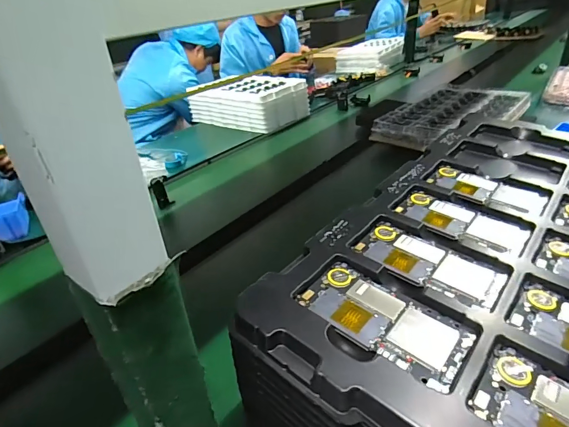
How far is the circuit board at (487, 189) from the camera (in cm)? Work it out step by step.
Endpoints: (431, 175), (544, 209)
True size ≈ 13.7 cm
Size in pixels = sqrt((544 - 431)^2 + (209 - 175)^2) = 118 px
Focal length ≈ 370 px
Depth = focal length * true size / size in pixels = 370 * 13.7 / 118 = 43.0 cm
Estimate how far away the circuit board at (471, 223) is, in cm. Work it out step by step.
Endpoints: (399, 203), (525, 246)
True size ≈ 13.9 cm
Size in pixels = sqrt((525 - 399)^2 + (246 - 203)^2) = 133 px
Depth = focal length * true size / size in pixels = 370 * 13.9 / 133 = 38.7 cm
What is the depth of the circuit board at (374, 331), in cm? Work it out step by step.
Endpoints: (296, 294), (456, 379)
True size ≈ 14.1 cm
Size in pixels = sqrt((456 - 296)^2 + (379 - 294)^2) = 181 px
Depth = focal length * true size / size in pixels = 370 * 14.1 / 181 = 28.8 cm
